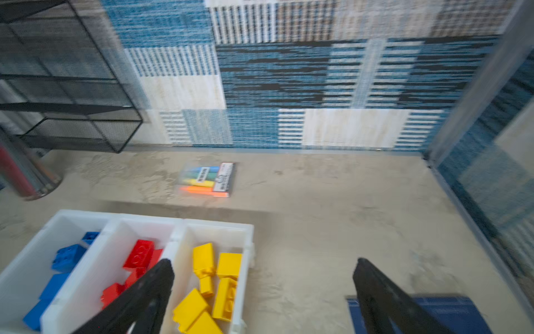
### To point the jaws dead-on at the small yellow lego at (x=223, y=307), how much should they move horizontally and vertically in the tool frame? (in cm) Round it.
6 left; 20 down

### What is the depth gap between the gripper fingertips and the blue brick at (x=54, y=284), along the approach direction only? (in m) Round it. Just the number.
0.12

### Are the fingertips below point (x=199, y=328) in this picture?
no

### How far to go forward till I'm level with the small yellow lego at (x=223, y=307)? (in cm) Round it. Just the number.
9

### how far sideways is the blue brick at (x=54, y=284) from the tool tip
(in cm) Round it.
32 left

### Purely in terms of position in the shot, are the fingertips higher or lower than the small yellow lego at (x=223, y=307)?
higher

